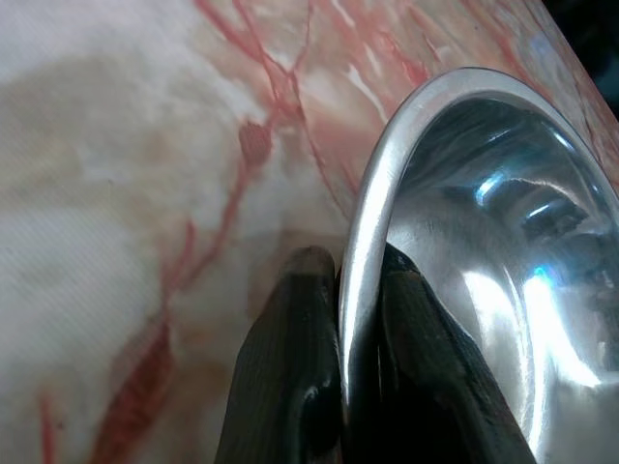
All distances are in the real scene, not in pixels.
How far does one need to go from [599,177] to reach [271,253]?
127 millimetres

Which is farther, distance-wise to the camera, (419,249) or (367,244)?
(419,249)

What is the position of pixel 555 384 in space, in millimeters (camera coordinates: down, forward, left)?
(63, 169, -103)

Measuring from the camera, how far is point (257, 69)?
0.170 m

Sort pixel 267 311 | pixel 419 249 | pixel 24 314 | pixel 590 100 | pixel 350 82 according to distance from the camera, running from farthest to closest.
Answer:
pixel 590 100
pixel 350 82
pixel 419 249
pixel 24 314
pixel 267 311

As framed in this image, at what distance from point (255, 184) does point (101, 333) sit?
7.2cm

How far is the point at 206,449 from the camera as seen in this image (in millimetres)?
105

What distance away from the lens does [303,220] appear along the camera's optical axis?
154 mm

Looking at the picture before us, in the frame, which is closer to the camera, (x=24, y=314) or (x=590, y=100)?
(x=24, y=314)

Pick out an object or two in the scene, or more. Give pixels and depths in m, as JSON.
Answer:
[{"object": "steel bowl", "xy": [484, 243], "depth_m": 0.165}]

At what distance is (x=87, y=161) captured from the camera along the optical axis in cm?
11.5

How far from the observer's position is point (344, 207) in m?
0.166

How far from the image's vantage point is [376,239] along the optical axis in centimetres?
7.0

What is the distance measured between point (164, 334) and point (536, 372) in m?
0.152

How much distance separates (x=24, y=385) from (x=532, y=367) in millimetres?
180

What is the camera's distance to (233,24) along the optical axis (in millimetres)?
171

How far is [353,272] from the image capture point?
6.8cm

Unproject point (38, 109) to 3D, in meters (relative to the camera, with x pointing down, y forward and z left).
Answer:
(-0.036, 0.112, 0.079)
